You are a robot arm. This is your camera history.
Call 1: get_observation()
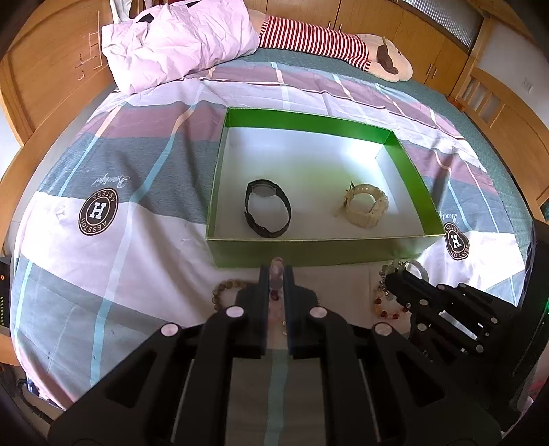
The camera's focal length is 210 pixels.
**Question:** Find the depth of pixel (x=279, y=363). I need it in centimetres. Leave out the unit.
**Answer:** 17.9

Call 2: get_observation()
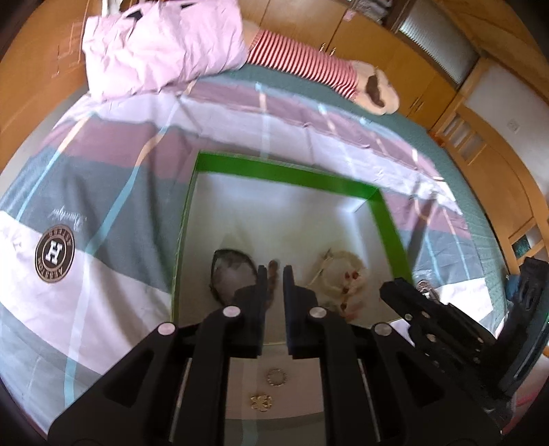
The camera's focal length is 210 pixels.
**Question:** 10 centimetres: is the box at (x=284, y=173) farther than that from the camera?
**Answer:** yes

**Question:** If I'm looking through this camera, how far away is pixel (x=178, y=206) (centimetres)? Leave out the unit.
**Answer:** 26.4

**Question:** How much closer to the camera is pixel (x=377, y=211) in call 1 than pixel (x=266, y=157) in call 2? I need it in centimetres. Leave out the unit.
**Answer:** 12.7

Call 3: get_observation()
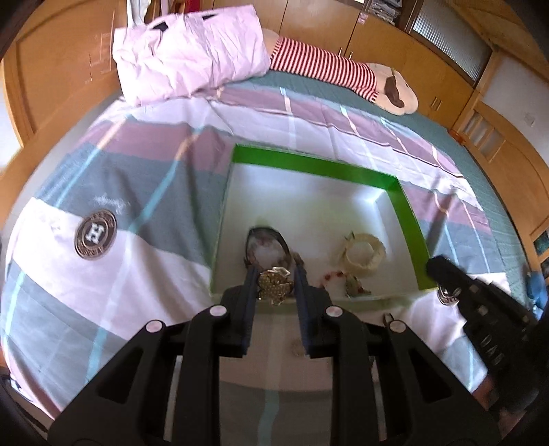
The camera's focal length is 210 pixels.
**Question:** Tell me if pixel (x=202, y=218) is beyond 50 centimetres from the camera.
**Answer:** no

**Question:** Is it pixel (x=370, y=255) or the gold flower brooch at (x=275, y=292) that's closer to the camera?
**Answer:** gold flower brooch at (x=275, y=292)

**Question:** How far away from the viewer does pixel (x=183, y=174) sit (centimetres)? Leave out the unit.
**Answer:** 31.7

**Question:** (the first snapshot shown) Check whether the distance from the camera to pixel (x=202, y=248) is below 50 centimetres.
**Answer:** yes

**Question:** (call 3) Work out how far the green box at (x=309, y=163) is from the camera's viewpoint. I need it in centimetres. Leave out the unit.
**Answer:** 30.6

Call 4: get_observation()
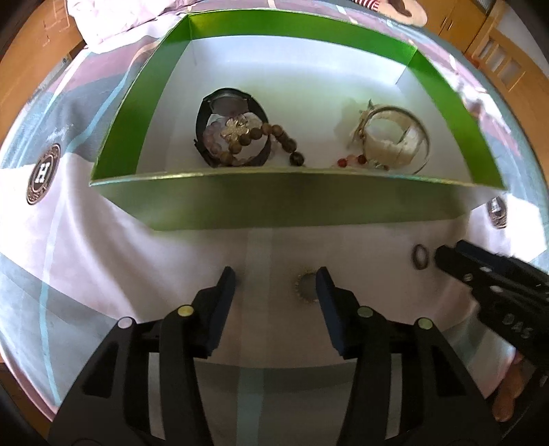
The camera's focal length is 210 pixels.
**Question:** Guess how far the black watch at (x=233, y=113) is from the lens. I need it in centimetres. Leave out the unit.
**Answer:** 15.7

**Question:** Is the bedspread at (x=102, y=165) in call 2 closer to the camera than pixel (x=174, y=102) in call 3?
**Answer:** yes

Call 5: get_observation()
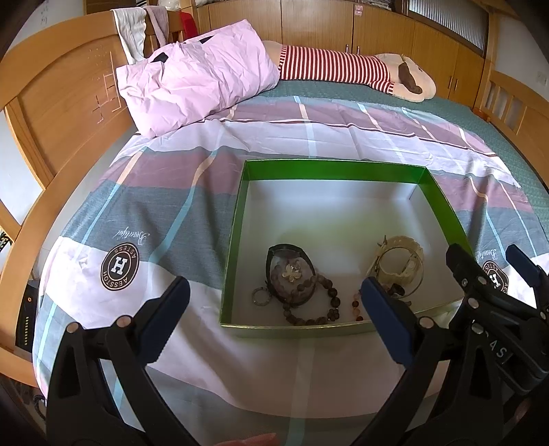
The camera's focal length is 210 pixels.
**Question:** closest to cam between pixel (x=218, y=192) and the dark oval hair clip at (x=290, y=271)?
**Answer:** dark oval hair clip at (x=290, y=271)

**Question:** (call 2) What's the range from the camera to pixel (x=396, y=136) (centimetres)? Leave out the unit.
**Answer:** 68.0

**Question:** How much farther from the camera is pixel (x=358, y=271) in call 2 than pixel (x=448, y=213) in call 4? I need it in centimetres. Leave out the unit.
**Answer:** 11.5

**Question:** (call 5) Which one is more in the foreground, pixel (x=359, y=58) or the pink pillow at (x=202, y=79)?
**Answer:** pink pillow at (x=202, y=79)

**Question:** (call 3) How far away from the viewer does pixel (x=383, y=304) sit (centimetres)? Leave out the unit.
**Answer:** 21.9

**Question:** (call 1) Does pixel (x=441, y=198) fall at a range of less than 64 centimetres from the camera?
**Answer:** yes

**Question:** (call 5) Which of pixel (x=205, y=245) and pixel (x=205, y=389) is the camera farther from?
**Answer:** pixel (x=205, y=245)

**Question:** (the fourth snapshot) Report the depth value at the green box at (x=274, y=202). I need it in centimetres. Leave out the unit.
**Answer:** 9.8

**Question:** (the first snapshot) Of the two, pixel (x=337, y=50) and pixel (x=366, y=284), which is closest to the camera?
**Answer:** pixel (x=366, y=284)

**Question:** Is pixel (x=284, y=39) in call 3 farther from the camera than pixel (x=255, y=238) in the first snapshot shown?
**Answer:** yes

